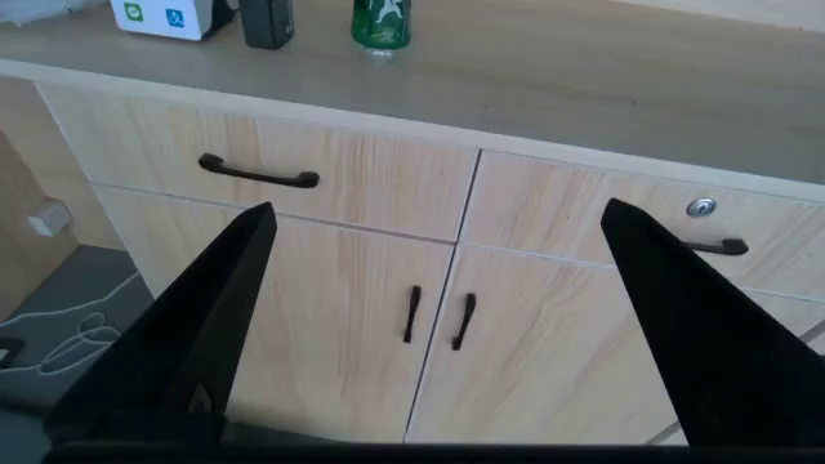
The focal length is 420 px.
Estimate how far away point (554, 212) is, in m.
0.44
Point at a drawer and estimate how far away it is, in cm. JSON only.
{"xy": [393, 186], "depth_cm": 43.3}
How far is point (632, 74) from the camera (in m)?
0.50
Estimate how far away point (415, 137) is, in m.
0.39
